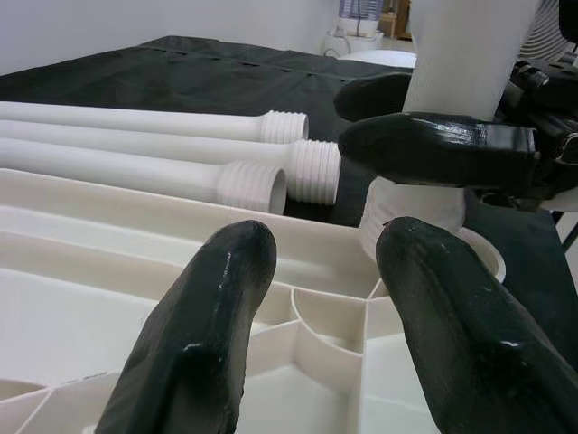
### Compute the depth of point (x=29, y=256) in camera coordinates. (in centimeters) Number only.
18.8

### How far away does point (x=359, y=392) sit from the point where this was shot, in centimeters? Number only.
13.8

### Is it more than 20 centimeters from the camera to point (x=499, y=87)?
no

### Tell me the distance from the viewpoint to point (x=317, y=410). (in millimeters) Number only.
140

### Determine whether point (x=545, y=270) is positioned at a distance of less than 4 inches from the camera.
no

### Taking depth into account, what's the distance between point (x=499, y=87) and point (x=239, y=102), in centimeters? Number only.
36.3

